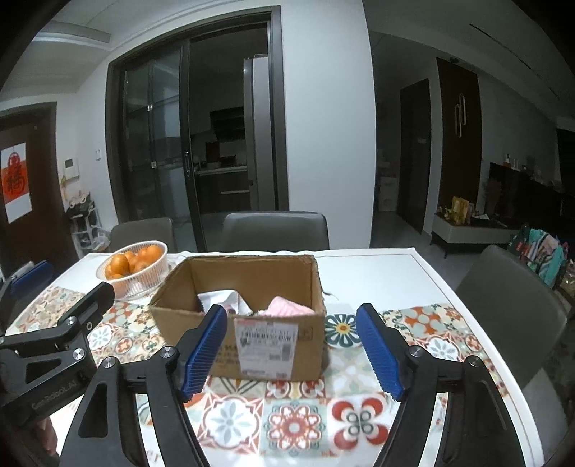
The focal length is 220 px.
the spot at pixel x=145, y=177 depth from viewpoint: 1.53 metres.
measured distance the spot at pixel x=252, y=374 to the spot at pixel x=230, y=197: 3.34 metres.
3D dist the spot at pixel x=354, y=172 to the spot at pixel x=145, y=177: 1.68 metres.
